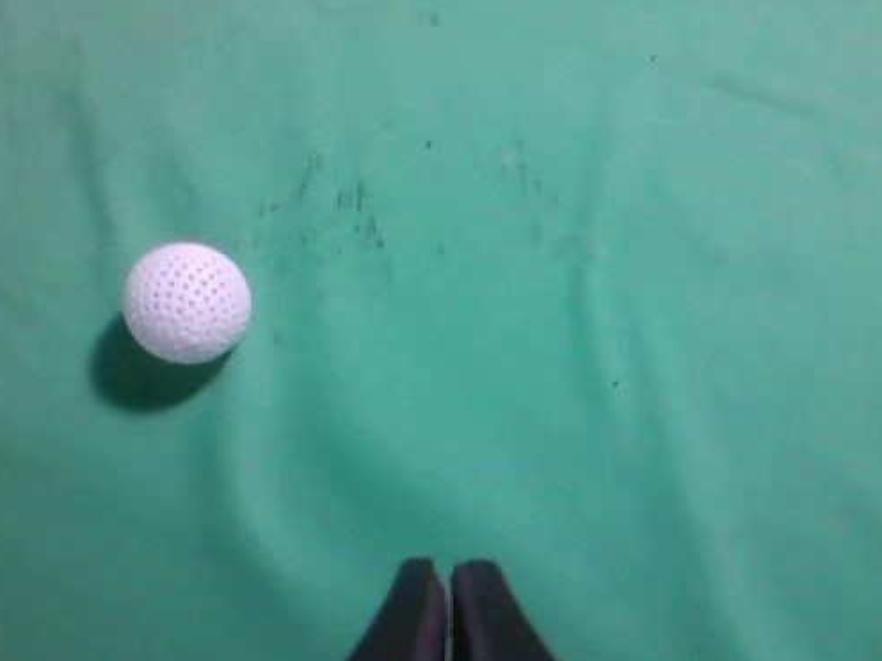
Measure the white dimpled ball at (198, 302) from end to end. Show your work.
Real size ~ 4.0 cm
Opposite edges: (125, 302), (251, 302)
Apparent size = 251 - 125 = 126 px
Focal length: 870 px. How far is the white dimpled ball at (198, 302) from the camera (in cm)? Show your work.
Depth = focal length * real size / apparent size = 870 * 4.0 / 126 = 27.6 cm
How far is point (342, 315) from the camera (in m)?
0.32
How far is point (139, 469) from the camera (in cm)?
30.0
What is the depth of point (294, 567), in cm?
29.1
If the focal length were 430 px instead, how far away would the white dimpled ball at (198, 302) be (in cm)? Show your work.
Depth = focal length * real size / apparent size = 430 * 4.0 / 126 = 13.7 cm
